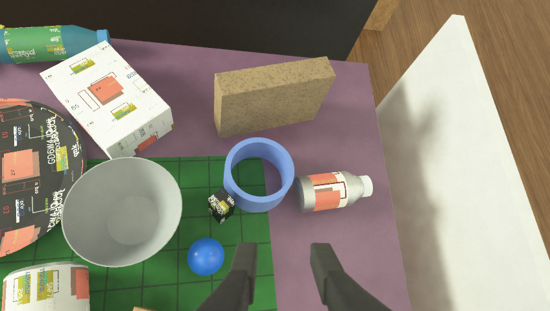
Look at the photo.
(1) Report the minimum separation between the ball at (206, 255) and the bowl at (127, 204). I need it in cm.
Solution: 2.9
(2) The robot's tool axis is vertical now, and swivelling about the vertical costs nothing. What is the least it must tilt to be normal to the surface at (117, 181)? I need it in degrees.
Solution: 57
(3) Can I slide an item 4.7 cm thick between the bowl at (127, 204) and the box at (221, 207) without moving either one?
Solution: No
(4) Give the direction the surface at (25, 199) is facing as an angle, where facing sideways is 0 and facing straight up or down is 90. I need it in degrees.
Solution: 90
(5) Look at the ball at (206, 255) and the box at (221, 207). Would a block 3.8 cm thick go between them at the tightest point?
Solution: No
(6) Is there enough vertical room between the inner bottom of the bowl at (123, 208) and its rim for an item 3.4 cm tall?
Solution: Yes
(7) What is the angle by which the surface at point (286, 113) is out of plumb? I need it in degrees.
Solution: 0
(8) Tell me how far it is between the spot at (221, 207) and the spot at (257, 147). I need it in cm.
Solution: 10.6
